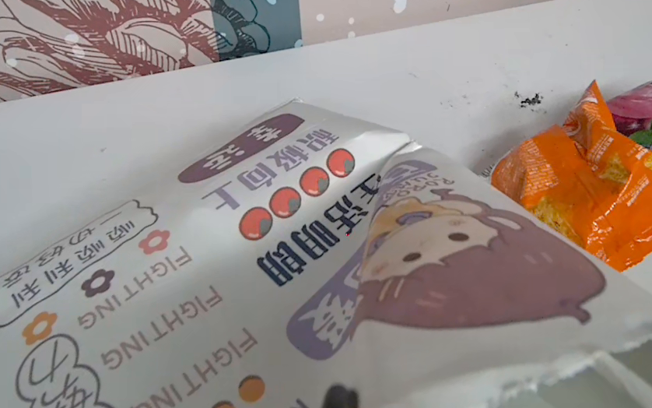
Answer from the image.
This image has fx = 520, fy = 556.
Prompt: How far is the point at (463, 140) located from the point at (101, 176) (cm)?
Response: That's roughly 29.9 centimetres.

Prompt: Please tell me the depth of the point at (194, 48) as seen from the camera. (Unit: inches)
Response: 20.2 inches or so.

